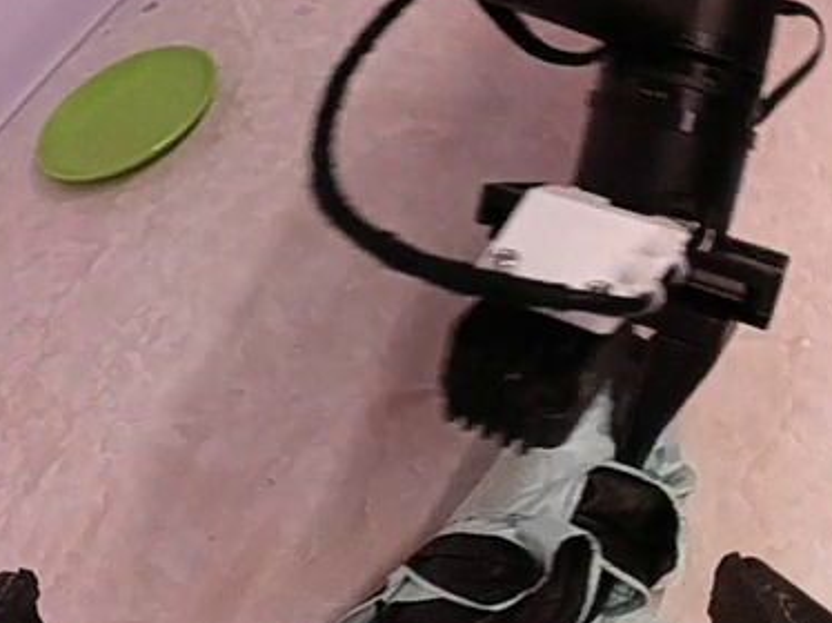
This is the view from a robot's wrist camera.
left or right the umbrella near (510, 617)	right
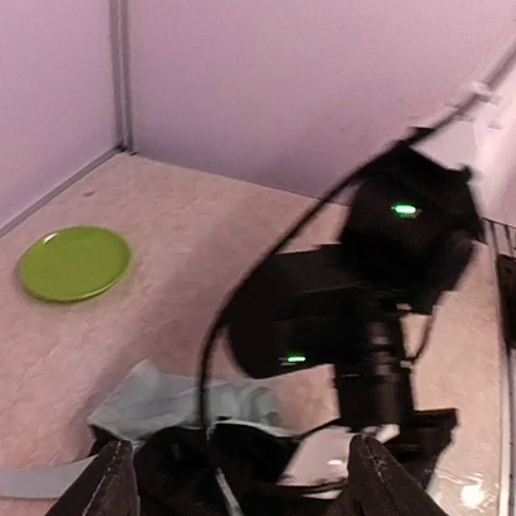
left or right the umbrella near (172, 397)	left
